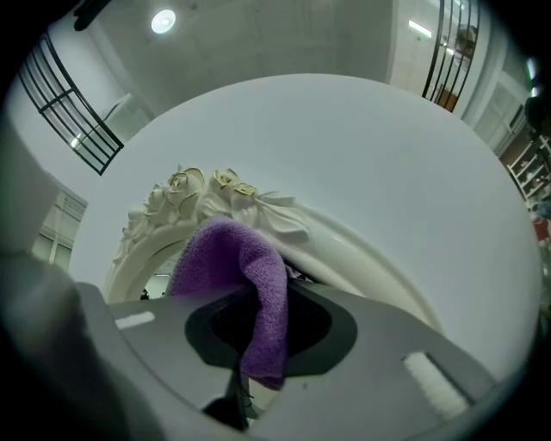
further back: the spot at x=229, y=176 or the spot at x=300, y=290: The spot at x=229, y=176
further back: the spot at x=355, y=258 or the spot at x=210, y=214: The spot at x=210, y=214
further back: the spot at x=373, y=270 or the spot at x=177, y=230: The spot at x=177, y=230
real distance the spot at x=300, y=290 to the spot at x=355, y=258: 1.8 inches
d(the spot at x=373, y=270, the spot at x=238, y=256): 4.0 inches
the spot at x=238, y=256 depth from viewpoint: 3.8 inches
